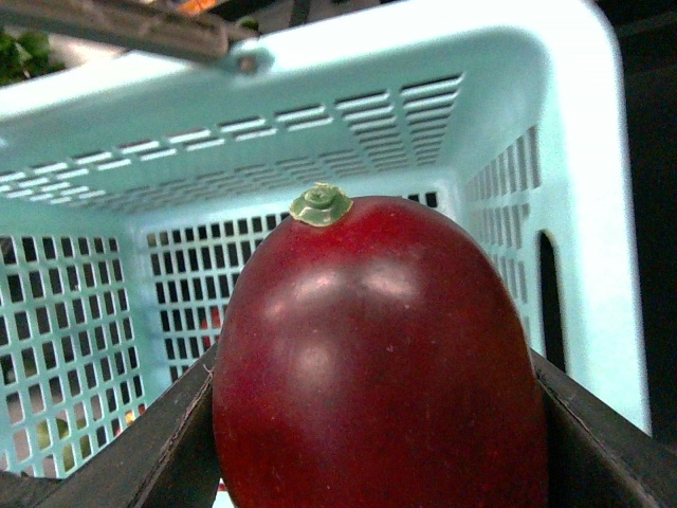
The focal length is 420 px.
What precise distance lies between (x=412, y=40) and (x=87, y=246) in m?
0.330

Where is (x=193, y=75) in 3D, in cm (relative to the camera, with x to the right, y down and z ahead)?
(-5.4, -6.8, 15.4)

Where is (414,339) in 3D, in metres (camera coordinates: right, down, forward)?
(0.011, 0.012, 0.064)

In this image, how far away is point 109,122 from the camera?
182 mm

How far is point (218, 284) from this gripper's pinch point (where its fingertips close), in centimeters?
31.3

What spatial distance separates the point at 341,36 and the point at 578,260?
0.373 ft

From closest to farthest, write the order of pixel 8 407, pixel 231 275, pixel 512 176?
pixel 512 176
pixel 8 407
pixel 231 275

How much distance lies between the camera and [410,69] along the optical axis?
0.523 ft

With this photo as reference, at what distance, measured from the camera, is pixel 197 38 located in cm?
13.6

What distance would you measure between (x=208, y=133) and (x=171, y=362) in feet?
0.931

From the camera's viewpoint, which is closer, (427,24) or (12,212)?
(427,24)

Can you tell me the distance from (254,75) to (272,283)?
114mm

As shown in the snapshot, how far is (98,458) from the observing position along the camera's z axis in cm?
6.3

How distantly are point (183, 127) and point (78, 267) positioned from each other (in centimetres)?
21.8

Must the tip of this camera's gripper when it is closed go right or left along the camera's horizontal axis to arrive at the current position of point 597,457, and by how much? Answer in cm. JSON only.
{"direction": "right", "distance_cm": 3.4}

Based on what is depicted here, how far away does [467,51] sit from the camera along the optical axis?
0.151 meters

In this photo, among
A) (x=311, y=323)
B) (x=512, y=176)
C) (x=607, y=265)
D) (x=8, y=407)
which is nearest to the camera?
(x=311, y=323)

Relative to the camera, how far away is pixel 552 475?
0.258 feet

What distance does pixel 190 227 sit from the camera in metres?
0.390

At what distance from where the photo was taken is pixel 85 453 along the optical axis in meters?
0.335

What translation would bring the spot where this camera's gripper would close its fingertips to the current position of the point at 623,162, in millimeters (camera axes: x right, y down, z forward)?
(85, -54, 36)

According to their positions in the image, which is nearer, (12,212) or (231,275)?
(12,212)

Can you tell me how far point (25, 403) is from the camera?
290 millimetres

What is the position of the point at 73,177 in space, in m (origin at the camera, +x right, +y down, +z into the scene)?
(-0.159, -0.049, 0.251)

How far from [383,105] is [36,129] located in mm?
154

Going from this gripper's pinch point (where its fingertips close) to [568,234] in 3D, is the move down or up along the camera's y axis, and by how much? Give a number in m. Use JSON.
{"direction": "up", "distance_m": 0.031}

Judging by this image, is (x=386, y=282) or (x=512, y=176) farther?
(x=512, y=176)
